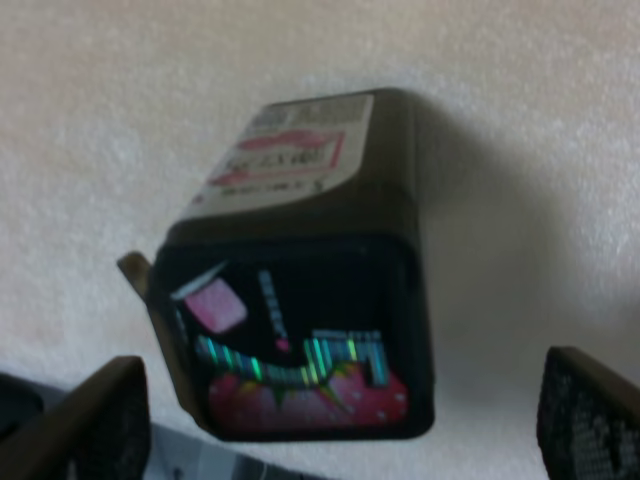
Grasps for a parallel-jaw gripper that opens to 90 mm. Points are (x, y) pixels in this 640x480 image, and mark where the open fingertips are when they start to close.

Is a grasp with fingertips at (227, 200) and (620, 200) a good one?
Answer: No

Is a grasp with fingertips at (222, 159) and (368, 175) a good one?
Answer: No

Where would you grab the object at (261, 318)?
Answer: [[128, 197], [474, 318]]

